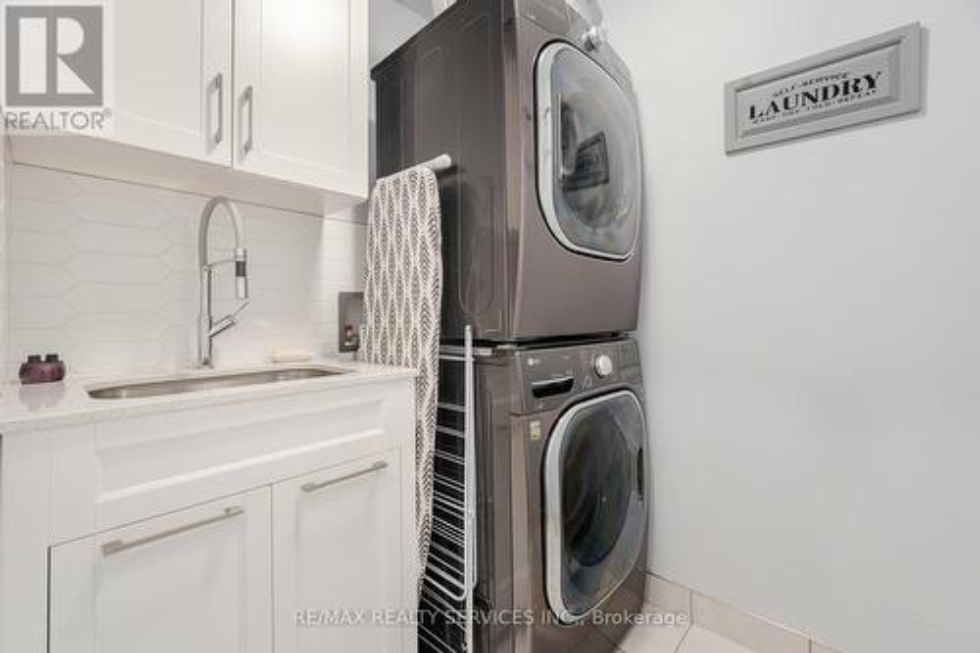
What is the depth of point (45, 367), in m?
1.030
